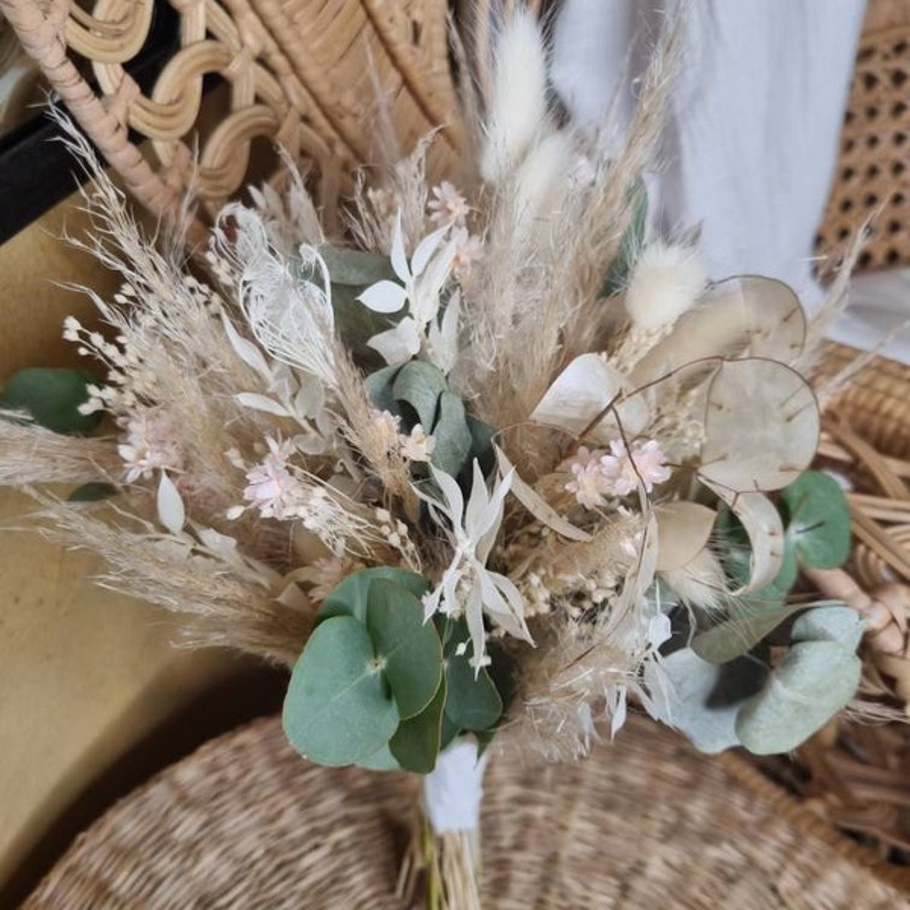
the white ribbon wrap at (455, 789) span across: 29 mm.
the white ribbon wrap at (455, 789) longest visible dimension: 47 mm.
the white dried flower at (472, 560) tip-to-tip length: 76 mm.
